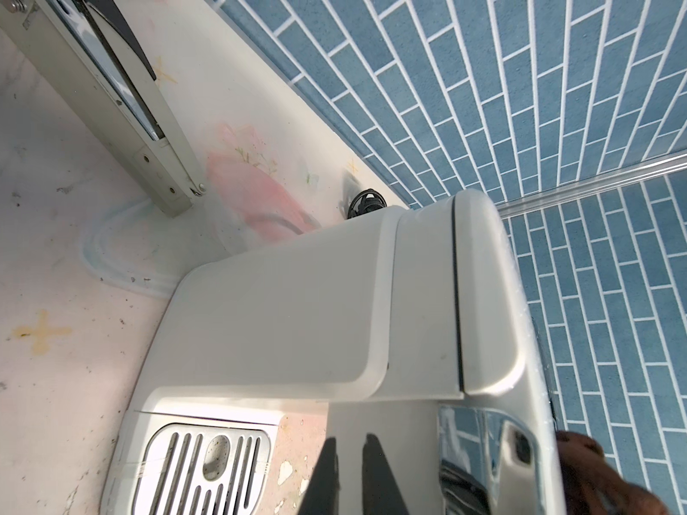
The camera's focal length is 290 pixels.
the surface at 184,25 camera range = 11.8 in
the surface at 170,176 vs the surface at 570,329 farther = the surface at 570,329
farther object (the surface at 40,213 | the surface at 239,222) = the surface at 239,222
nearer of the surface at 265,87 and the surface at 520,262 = the surface at 265,87
